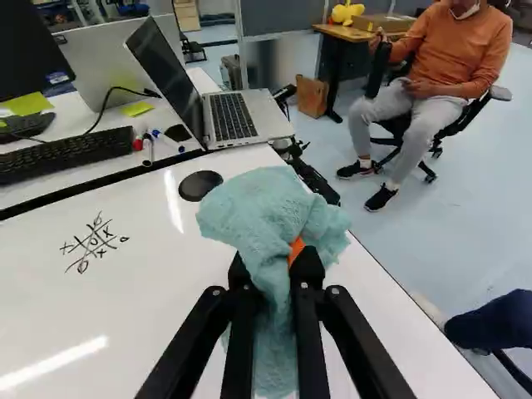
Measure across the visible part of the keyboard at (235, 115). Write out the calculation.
Real size ≈ 9.6 cm
Edges: (214, 119), (248, 113)
Size in the image = √((248 - 214)² + (119 - 113)²) = 35 px
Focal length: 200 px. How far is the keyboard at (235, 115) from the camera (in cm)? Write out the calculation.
Distance = focal length × real size / size in the image = 200 × 9.6 / 35 = 54.9 cm
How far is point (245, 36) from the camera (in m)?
1.706
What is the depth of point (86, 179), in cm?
41.0
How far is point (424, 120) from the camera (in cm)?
103.5
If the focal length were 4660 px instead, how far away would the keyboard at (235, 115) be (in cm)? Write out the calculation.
Distance = focal length × real size / size in the image = 4660 × 9.6 / 35 = 1278.2 cm
